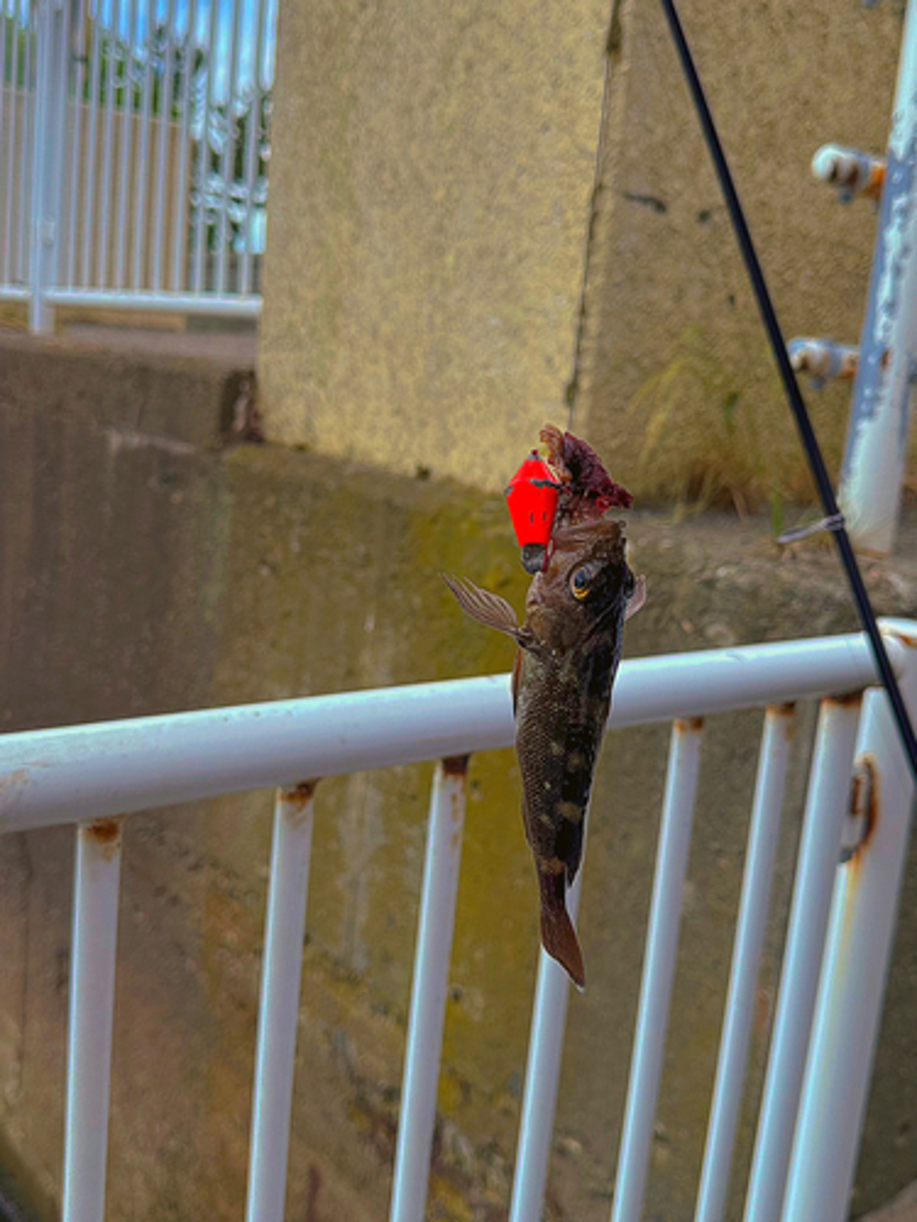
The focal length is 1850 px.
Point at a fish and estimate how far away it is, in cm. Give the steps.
Location: (561, 700)
Endpoints: (570, 524), (570, 978)
Span in the image = 978 - 524 = 454 px
Physical span ≈ 14.0 cm
Distance = focal length × physical span / span in the image = 1850 × 14.0 / 454 = 57.0 cm
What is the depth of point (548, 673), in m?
0.570
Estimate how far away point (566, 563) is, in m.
0.562
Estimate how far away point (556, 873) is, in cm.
58.6
